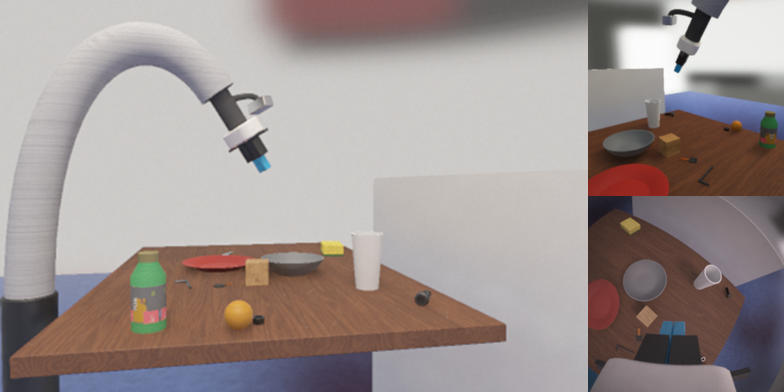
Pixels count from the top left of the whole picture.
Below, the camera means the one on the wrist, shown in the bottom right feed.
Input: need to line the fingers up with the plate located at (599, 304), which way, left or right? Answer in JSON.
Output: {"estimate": "left"}
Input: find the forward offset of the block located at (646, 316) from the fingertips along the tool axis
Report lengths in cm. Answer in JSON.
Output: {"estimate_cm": 16.4}
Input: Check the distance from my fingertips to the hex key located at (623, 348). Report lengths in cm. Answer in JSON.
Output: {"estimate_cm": 29.8}
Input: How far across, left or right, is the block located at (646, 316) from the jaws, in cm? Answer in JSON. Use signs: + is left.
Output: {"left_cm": 10.0}
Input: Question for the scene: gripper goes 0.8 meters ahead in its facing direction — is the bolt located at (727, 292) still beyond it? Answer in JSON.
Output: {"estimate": false}
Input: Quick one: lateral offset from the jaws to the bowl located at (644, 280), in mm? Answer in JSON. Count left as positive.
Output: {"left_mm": 130}
